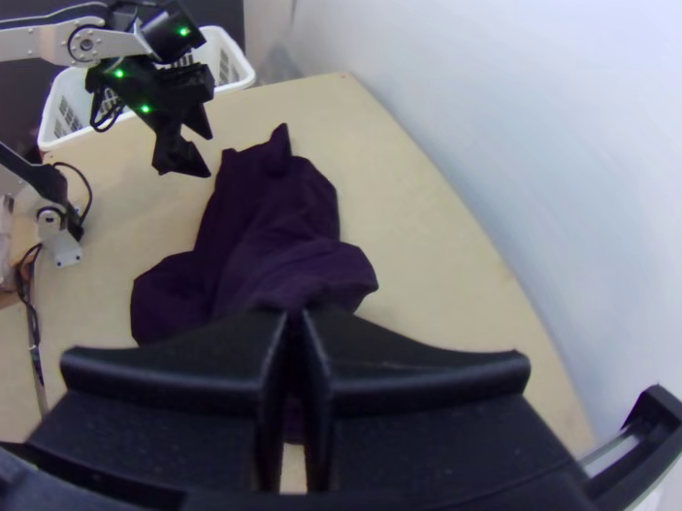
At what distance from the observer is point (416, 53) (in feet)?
1.858

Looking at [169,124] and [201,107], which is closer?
[169,124]

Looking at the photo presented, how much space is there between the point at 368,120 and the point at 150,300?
21.21 inches

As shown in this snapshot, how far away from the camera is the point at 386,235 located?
52.9 centimetres

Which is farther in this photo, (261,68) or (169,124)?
(261,68)

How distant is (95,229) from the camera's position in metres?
0.440

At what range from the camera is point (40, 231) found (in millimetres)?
339

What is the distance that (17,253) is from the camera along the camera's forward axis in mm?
381

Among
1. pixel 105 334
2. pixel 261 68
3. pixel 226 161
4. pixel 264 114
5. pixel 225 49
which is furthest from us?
pixel 261 68

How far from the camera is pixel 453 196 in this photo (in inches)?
23.44

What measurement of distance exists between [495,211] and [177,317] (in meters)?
0.552

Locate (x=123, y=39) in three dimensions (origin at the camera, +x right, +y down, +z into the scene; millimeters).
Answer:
(-198, -199, 211)

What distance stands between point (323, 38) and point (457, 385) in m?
0.994

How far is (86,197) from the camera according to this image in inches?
18.17

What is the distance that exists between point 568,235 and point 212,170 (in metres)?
0.611

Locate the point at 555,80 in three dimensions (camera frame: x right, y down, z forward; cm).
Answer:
(32.1, -23.3, 35.7)

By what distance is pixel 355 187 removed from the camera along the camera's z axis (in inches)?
22.25

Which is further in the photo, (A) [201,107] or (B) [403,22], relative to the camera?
(B) [403,22]

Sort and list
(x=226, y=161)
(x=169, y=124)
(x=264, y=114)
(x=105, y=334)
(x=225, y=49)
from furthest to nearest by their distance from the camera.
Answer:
1. (x=225, y=49)
2. (x=264, y=114)
3. (x=226, y=161)
4. (x=105, y=334)
5. (x=169, y=124)

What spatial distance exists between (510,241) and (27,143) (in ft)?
6.533

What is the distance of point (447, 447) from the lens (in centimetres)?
3.7

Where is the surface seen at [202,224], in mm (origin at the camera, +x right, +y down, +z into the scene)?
(-205, -44, 463)

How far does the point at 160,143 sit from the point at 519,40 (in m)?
0.523
